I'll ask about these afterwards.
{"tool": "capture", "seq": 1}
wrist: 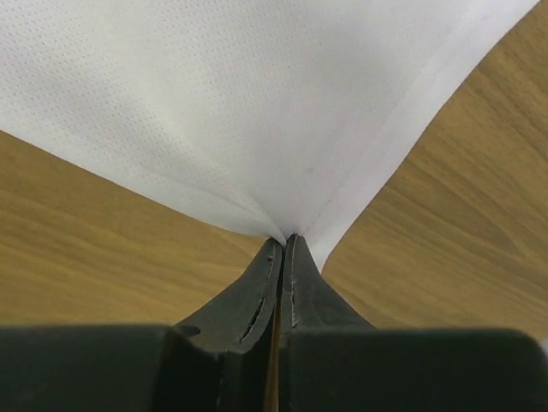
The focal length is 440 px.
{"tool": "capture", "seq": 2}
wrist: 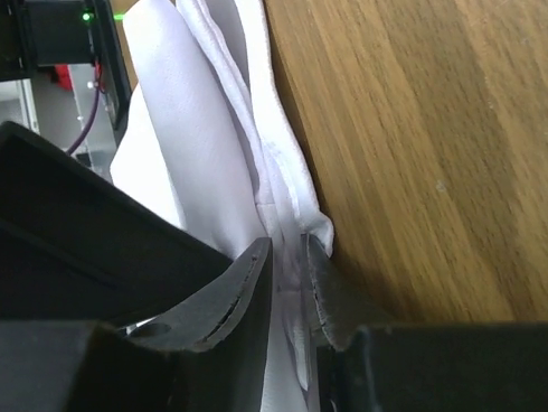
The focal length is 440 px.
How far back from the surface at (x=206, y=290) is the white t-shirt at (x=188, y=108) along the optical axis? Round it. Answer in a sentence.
Depth-wise, the white t-shirt at (x=188, y=108) exceeds the surface at (x=206, y=290) by 6 centimetres.
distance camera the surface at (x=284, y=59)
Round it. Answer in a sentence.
Looking through the camera, the surface at (x=284, y=59) is about 14 centimetres away.
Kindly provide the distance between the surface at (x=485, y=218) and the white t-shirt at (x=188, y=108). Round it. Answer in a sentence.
The straight-line distance between the surface at (x=485, y=218) and the white t-shirt at (x=188, y=108) is 11 centimetres.
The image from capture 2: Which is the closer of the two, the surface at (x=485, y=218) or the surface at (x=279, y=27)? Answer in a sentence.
In the comparison between the surface at (x=485, y=218) and the surface at (x=279, y=27), the closer to the camera is the surface at (x=485, y=218).
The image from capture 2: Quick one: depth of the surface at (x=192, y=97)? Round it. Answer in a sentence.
The depth of the surface at (x=192, y=97) is 16 centimetres.
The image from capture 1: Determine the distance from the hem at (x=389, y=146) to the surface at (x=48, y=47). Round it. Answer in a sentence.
As the crow flies, the hem at (x=389, y=146) to the surface at (x=48, y=47) is 12 centimetres.
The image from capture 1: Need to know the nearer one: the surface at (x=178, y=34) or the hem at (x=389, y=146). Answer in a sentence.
Between the surface at (x=178, y=34) and the hem at (x=389, y=146), the one more in the foreground is the surface at (x=178, y=34).
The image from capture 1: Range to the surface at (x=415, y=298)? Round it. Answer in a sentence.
The surface at (x=415, y=298) appears at a camera distance of 23 centimetres.
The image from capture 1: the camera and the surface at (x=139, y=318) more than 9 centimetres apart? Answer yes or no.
Yes.
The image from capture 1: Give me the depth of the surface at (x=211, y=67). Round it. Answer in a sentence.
The surface at (x=211, y=67) appears at a camera distance of 15 centimetres.
